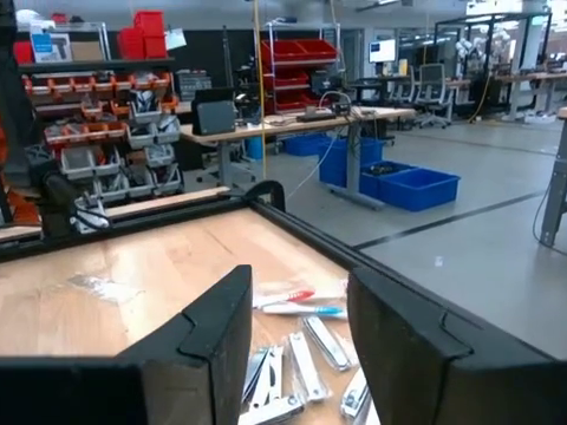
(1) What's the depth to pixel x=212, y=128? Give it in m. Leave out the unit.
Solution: 2.27
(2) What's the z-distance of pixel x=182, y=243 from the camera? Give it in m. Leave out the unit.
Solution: 0.64
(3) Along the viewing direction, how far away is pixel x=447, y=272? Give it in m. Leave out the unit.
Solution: 2.16
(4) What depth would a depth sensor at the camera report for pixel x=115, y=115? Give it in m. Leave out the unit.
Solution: 2.11
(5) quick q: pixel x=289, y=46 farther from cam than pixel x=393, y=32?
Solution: no
